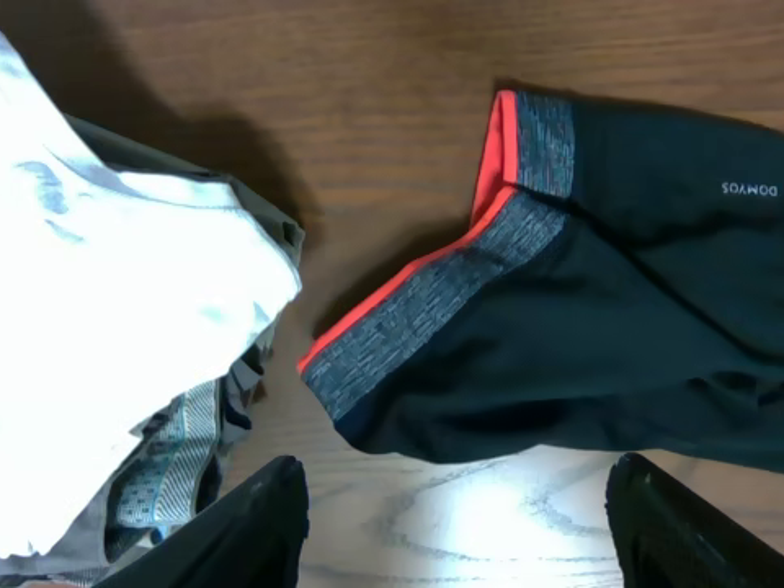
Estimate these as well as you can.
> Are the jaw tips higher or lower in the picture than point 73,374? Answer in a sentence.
In the picture, the jaw tips appear lower than point 73,374.
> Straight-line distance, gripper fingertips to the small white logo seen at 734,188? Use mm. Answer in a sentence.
That's about 347 millimetres.
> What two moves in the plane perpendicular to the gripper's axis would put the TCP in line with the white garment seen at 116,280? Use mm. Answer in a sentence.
Aligning the claw with the white garment seen at 116,280 in the gripper frame takes 161 millimetres left and 31 millimetres down.
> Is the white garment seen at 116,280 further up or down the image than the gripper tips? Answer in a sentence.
In the image, the white garment seen at 116,280 appears further up.
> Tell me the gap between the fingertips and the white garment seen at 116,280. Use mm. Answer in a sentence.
The fingertips are 225 millimetres from the white garment seen at 116,280.
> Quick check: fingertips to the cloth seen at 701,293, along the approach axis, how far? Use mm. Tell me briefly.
Something like 239 millimetres.
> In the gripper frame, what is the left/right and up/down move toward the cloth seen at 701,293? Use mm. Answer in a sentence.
The in-plane displacement from the gripper axis to the cloth seen at 701,293 amounts to 158 millimetres right and 78 millimetres down.
